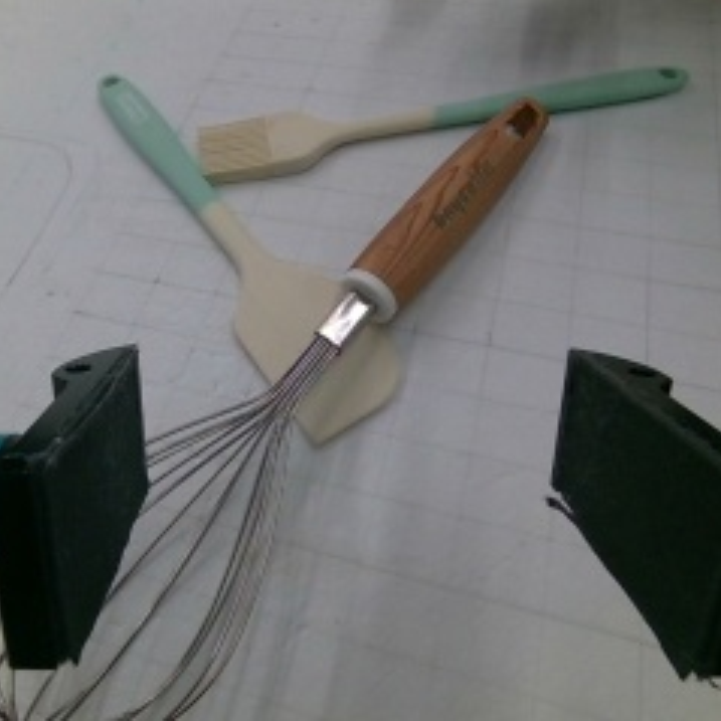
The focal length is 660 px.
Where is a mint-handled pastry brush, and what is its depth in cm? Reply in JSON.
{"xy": [266, 146], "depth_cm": 26.2}
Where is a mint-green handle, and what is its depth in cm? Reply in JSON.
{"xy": [625, 85], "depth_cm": 26.6}
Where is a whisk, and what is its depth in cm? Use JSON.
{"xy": [218, 457], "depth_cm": 20.0}
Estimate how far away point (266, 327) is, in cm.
22.2
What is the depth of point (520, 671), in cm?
16.1
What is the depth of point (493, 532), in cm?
18.0
